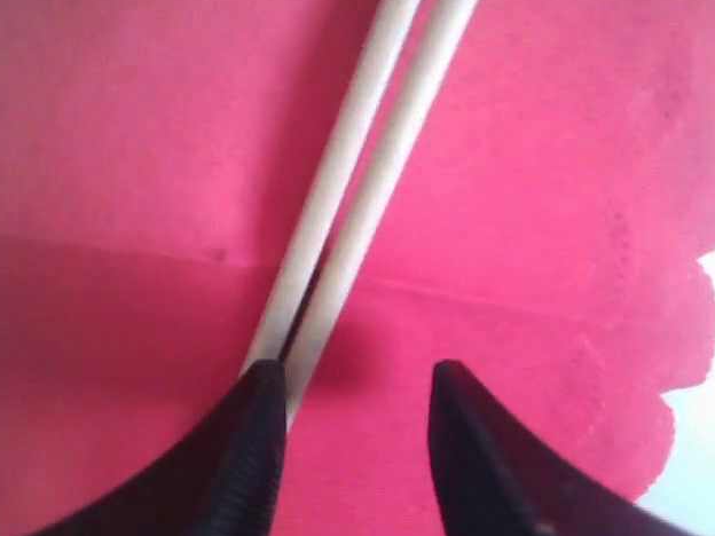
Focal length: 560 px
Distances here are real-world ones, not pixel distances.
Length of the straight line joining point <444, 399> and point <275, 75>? 7.2 centimeters or so.
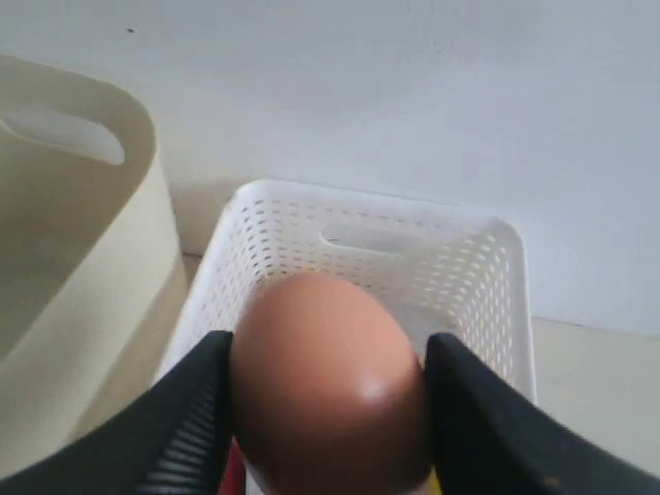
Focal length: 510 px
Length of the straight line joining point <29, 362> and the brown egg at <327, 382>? 10.7 centimeters or so.
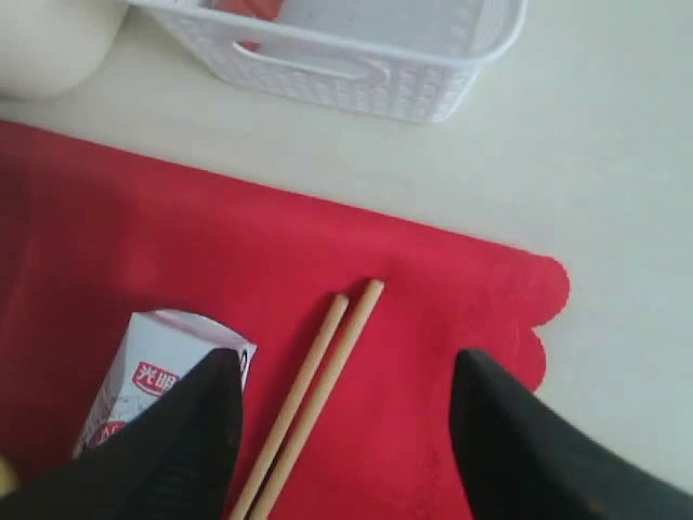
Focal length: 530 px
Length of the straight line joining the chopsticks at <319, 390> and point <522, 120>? 15.6 centimeters or so.
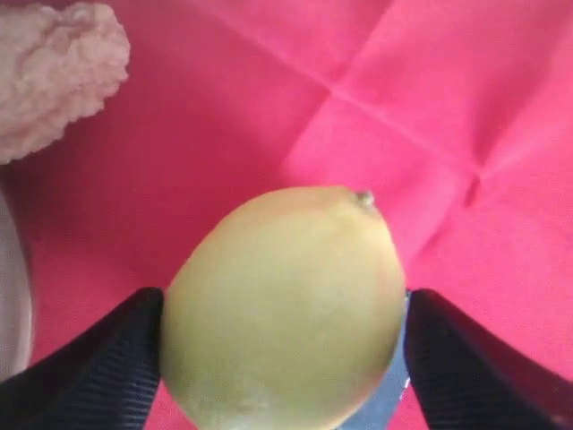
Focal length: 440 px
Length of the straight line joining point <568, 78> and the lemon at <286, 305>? 10.5 centimeters or so.
